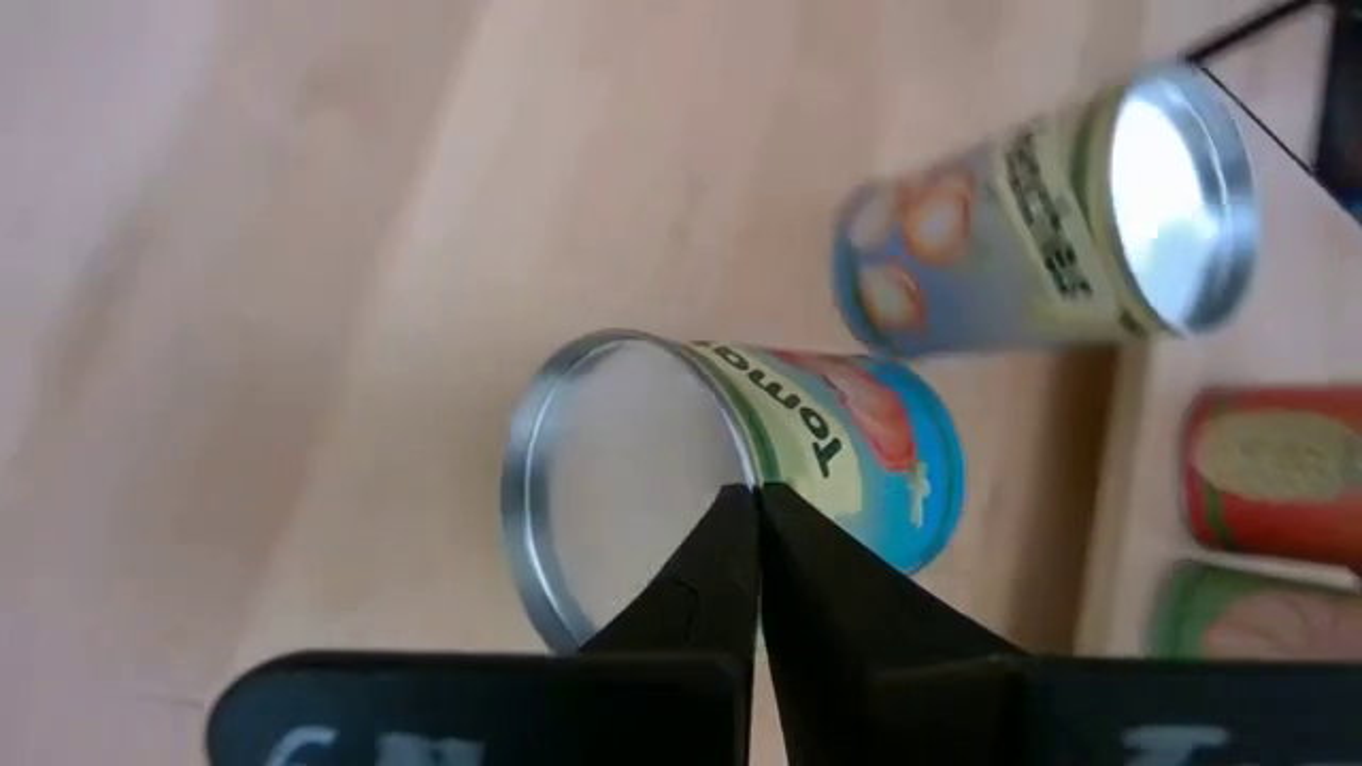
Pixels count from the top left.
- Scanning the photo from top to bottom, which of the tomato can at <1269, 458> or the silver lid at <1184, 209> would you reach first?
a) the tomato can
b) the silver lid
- b
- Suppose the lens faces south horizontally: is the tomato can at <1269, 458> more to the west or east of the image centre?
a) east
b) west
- b
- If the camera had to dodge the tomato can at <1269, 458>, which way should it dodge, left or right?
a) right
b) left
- b
